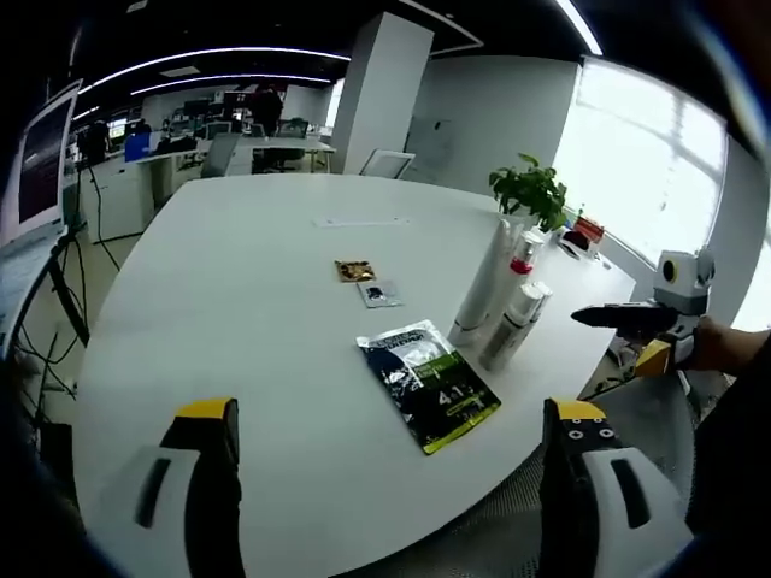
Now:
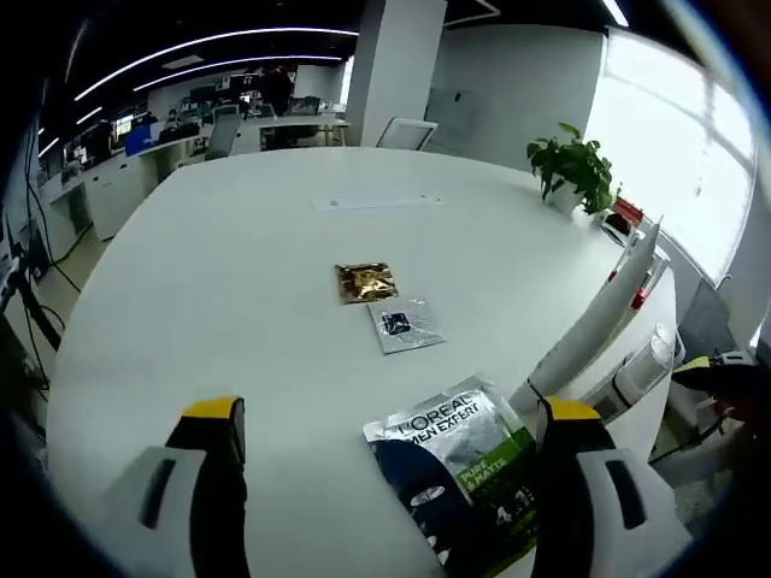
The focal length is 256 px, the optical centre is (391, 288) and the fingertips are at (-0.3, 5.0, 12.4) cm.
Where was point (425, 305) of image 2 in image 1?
[393, 284]
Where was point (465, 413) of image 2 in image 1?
[416, 338]
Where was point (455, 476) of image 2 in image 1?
[411, 369]
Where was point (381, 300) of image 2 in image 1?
[365, 281]
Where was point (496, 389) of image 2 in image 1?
[438, 328]
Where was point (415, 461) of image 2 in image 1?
[387, 359]
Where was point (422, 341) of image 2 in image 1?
[392, 303]
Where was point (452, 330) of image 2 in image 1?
[410, 299]
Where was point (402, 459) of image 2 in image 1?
[379, 357]
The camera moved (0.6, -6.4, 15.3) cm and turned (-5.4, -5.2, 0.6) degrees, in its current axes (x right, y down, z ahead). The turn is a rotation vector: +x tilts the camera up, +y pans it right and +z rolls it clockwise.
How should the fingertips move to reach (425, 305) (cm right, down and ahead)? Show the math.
In image 1: (393, 284)
Lens distortion: small
Corrected for the turn = (393, 284) rotated by (5.4, 5.2, -0.6) degrees = (416, 260)
Parallax in y = 260 − 305 = -45 px
Pixels from centre = 260 − 288 = -28 px
Depth = (focal length × move down − pixels from centre × move ahead) ÷ parallax = (256 × (-6.4) − (-28) × 15.3) ÷ (-45) = (-1638.4 − (-428.4)) ÷ (-45) = -1210 ÷ (-45) = 26.9 cm
Right of the camera = (x − centre x) × depth ÷ focal length = (425 − 391) × 26.9 ÷ 256 = 3.6 cm
Down from the camera = (y − centre y) × depth ÷ focal length = (305 − 288) × 26.9 ÷ 256 = 1.8 cm
From the fingertips = (right, down, depth) − fingertips = (3.6, 1.8, 26.9) − (-0.3, 5.0, 12.4) = (3.9, -3.2, 14.5) cm
Is that point where the fingertips would close? no
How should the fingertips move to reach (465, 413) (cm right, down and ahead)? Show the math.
In image 1: (416, 338)
Lens distortion: too large to triangulate
Depth ≈ 17.9 cm
Right of the camera ≈ 5.9 cm
Down from the camera ≈ 10.0 cm
From the fingertips = (right, down, depth) − fingertips = (5.9, 10.0, 17.9) − (-0.3, 5.0, 12.4) = (6.2, 5.0, 5.5) cm
Is that point where the fingertips would close? no
